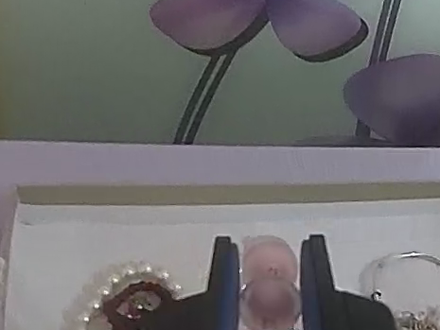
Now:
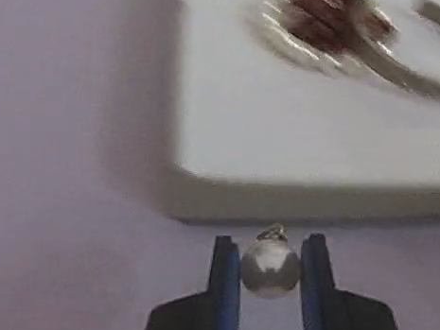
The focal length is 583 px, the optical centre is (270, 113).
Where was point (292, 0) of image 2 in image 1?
[103, 307]
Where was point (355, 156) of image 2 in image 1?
out of view
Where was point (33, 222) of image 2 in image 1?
out of view
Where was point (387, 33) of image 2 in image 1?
out of view
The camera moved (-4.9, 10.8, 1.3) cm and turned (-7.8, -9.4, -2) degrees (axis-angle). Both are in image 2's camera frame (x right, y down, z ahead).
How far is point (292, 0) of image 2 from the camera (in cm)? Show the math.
Match in image 1: (103, 307)
Lens distortion: too large to triangulate
Depth ≈ 26.9 cm
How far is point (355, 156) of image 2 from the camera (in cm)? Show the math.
Match in image 1: out of view, so can't triangulate
Depth ≈ 21.6 cm
